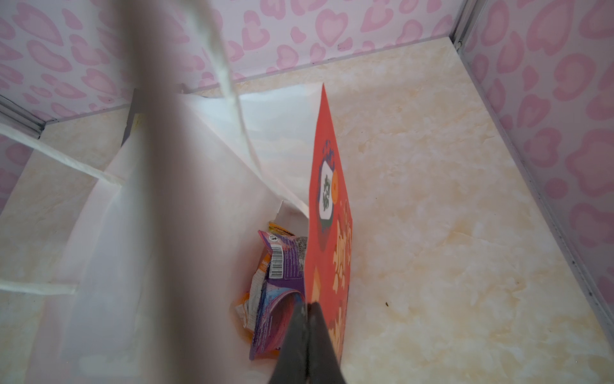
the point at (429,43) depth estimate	49.3 cm.
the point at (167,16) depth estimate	45.2 cm.
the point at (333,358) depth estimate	6.4 cm.
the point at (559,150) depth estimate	34.7 cm.
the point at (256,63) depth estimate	55.0 cm.
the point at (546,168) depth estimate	37.0 cm.
